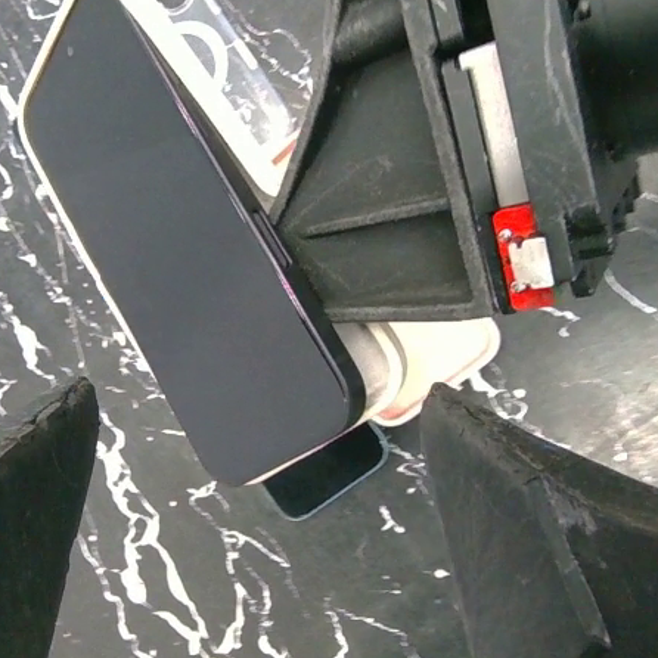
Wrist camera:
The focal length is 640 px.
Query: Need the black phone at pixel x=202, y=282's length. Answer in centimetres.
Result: I make the black phone at pixel x=202, y=282 about 14.7 cm.
